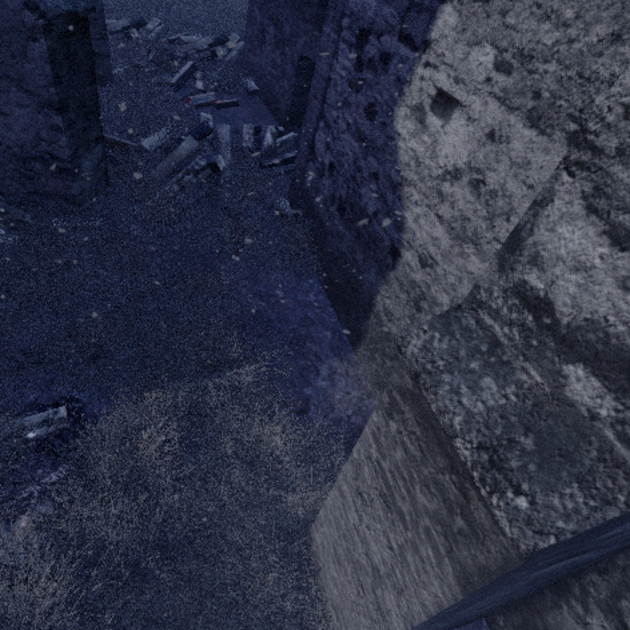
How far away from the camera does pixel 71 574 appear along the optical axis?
233 centimetres

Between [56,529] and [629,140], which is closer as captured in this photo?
[629,140]

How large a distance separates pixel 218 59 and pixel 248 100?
1.78m

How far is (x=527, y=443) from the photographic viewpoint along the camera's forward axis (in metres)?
1.09

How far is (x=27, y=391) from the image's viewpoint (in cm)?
309

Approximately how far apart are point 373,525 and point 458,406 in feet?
2.90

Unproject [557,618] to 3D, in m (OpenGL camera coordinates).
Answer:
(1.26, -1.58, -2.53)

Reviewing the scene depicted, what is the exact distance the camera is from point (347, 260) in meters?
4.30

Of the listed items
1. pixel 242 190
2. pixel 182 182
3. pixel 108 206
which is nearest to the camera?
pixel 108 206

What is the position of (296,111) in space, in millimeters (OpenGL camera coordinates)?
(-337, 3720, -7427)

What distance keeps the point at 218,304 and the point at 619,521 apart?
3311mm

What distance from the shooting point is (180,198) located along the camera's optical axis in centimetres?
480

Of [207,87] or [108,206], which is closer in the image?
[108,206]

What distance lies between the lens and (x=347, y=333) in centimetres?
446

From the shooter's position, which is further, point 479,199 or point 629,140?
point 479,199

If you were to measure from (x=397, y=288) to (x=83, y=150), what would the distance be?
3.45 meters

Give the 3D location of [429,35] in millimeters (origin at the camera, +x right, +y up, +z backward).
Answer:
(788, 1947, -2847)

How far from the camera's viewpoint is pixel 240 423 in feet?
10.8

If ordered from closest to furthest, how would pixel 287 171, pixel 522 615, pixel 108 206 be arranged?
pixel 522 615
pixel 108 206
pixel 287 171

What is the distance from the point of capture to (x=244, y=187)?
18.5ft

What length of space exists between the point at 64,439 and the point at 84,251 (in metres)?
1.88

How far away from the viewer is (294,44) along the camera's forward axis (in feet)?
22.3

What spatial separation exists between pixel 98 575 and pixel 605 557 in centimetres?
255
